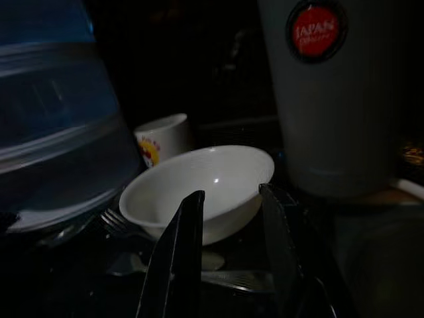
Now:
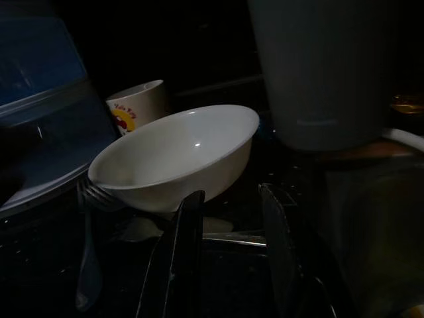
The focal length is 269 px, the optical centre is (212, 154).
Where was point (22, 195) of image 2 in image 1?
[56, 216]
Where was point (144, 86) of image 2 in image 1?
[169, 121]
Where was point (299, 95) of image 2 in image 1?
[311, 145]
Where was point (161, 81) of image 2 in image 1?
[185, 117]
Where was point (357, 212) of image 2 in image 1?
[363, 259]
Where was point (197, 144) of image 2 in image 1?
[216, 180]
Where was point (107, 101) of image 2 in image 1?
[135, 133]
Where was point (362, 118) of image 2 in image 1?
[369, 170]
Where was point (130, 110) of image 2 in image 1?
[155, 143]
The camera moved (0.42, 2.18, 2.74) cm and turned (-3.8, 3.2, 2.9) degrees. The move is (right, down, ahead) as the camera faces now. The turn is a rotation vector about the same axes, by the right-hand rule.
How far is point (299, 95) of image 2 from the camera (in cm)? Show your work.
Match in image 1: (311, 145)
Lens distortion: small
Corrected for the turn = (311, 145) rotated by (3.8, -3.2, -2.9) degrees = (294, 123)
Disparity in y = 123 - 95 = 28 px
Pixels from centre = 123 - 154 = -31 px
Depth = (focal length * move down - pixels from centre * move ahead) / disparity = (269 * 2.18 - (-31) * 2.74) / 28 = (586.42 - (-84.94)) / 28 = 671.36 / 28 = 24.0 cm
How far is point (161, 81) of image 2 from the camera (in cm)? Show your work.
Match in image 1: (185, 117)
Lens distortion: small
Corrected for the turn = (185, 117) rotated by (3.8, -3.2, -2.9) degrees = (167, 100)
Disparity in y = 100 - 81 = 19 px
Pixels from centre = 100 - 154 = -54 px
Depth = (focal length * move down - pixels from centre * move ahead) / disparity = (269 * 2.18 - (-54) * 2.74) / 19 = (586.42 - (-147.96)) / 19 = 734.38 / 19 = 38.7 cm
